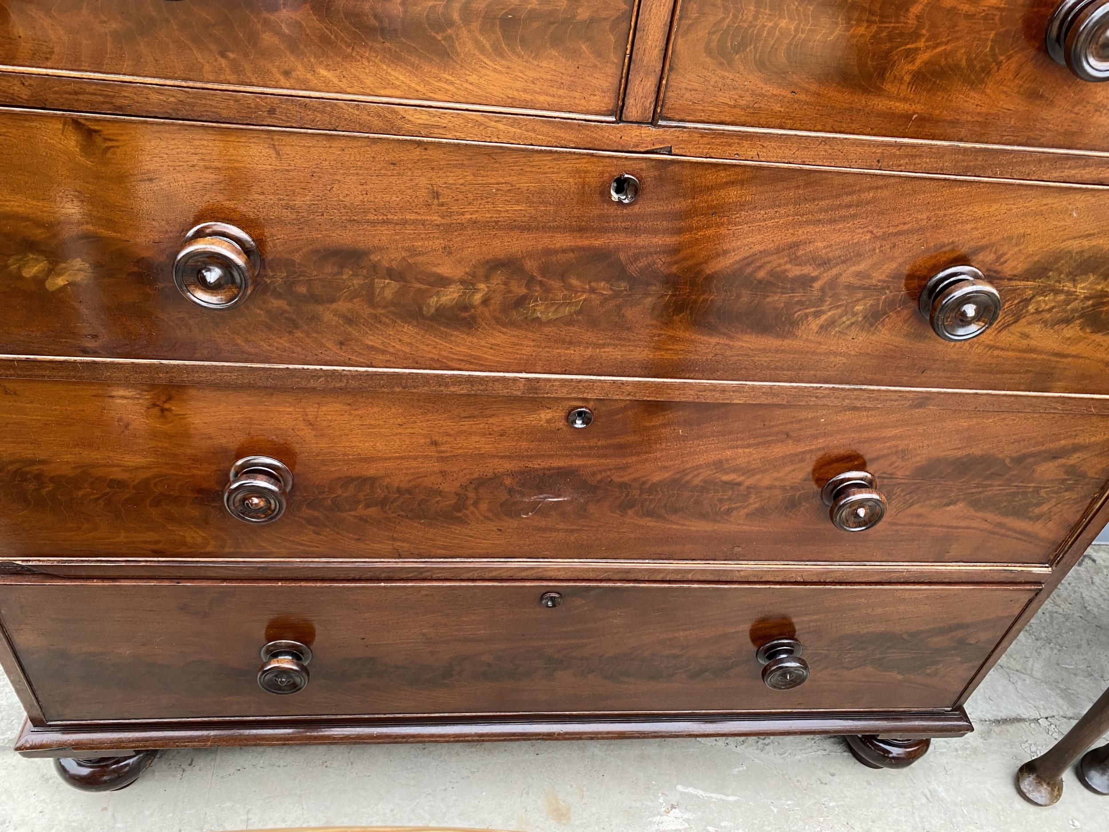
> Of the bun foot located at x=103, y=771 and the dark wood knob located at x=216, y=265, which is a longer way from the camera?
The bun foot
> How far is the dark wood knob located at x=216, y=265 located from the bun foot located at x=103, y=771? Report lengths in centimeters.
About 64.0 centimeters
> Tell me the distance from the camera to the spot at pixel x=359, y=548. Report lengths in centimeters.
About 107.2 centimeters
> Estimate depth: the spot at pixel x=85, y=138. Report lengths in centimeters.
About 84.3 centimeters
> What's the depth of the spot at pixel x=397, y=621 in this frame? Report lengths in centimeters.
About 113.2 centimeters
